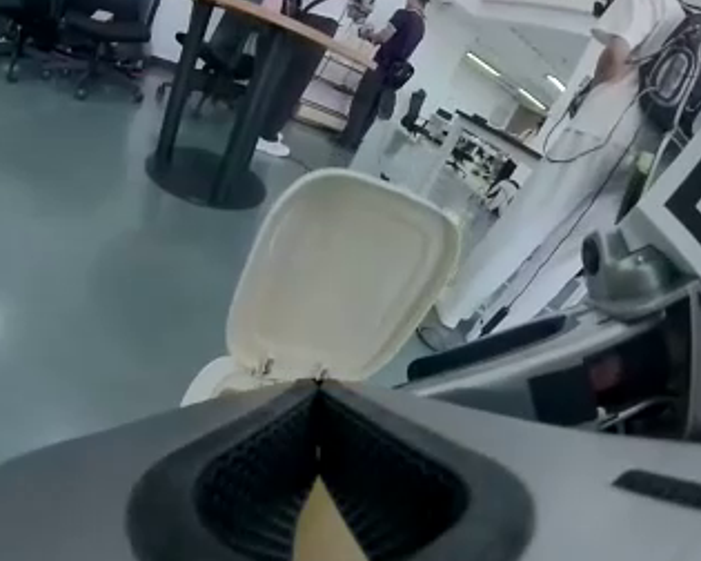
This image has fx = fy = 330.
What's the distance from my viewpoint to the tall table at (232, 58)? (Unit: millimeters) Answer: 1655 millimeters.
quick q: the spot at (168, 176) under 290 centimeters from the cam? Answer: Yes.
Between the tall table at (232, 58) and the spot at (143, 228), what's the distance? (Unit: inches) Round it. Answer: 53 inches.
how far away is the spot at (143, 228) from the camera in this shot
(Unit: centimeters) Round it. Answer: 95 centimeters.
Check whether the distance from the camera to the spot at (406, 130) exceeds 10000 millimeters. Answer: No.
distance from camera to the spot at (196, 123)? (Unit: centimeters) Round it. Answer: 176 centimeters.
